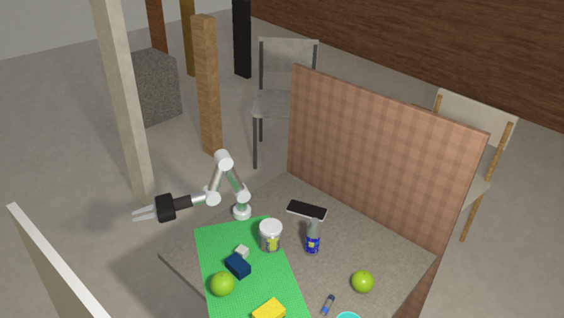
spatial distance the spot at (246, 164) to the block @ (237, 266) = 1.7 m
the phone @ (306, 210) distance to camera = 1.6 m
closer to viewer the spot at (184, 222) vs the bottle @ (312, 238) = the bottle @ (312, 238)
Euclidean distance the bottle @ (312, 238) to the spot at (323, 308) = 0.2 m
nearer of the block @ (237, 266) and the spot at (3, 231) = the block @ (237, 266)
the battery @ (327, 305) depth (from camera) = 1.2 m
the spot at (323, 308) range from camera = 1.2 m
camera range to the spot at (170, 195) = 1.4 m
